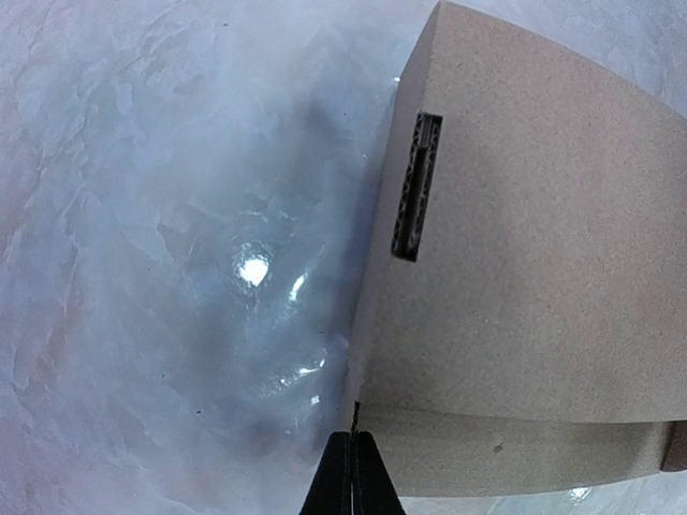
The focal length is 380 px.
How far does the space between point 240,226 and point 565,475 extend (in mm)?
167

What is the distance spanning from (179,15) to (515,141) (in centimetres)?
13.2

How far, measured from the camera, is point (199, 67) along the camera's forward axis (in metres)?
0.121

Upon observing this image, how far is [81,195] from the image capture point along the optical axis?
119 mm

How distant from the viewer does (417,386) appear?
86mm

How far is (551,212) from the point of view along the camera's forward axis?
0.085 m

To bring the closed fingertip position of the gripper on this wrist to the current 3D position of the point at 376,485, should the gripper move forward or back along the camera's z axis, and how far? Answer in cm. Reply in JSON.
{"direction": "back", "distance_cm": 2.7}

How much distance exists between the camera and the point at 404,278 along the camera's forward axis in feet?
0.273

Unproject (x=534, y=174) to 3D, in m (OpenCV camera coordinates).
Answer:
(0.047, -0.021, 0.084)

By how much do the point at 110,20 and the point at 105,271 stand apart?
0.107 m

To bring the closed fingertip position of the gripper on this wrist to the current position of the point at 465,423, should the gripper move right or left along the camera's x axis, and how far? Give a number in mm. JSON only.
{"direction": "right", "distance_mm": 41}

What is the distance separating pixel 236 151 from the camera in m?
0.122

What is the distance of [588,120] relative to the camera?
0.084 meters

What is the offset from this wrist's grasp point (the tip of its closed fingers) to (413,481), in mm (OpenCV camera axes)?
(24, 31, 27)

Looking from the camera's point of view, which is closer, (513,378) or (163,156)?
(513,378)

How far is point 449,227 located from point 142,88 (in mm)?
121

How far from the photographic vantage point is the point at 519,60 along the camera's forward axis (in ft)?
0.266

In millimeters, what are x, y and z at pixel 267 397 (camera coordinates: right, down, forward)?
(-27, 48, 124)

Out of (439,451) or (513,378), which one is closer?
(513,378)

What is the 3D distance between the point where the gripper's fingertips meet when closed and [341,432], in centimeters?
0.8

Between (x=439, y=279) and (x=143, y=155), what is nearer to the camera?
(x=439, y=279)

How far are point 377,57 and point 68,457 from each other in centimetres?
21.0

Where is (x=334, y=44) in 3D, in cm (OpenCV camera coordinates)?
(-0.4, -7.8, 12.3)

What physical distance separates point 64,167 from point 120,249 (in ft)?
0.145

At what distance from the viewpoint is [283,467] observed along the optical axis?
4.93 inches
